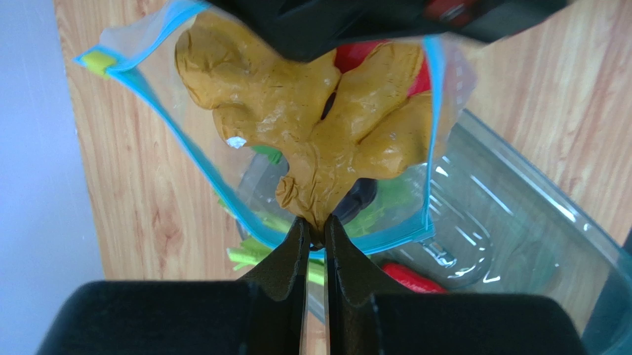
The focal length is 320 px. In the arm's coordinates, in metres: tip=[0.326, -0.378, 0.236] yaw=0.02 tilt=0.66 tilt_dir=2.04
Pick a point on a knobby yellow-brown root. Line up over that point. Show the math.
Knobby yellow-brown root: at (311, 125)
Going straight down, the gripper lands at: (385, 142)
Error right in the image ≈ 0.001 m
Error up in the image ≈ 0.045 m
Image right, in the arm's axes = (cos(yaw), sin(yaw)) = (cos(0.02), sin(0.02)) = (1.000, 0.020)
Image up, in the arm's axes = (-sin(yaw), cos(yaw)) = (-0.020, 1.000)
Move = error right * image right + error up * image up = 0.001 * (1.000, 0.020) + 0.045 * (-0.020, 1.000) = (0.000, 0.045) m
New position = tip + move = (0.326, -0.378) + (0.000, 0.045) = (0.326, -0.333) m
Length of the move = sqrt(0.000^2 + 0.045^2) = 0.045 m
Lined up to begin with (within 0.02 m)? 0.045 >= 0.02, so no
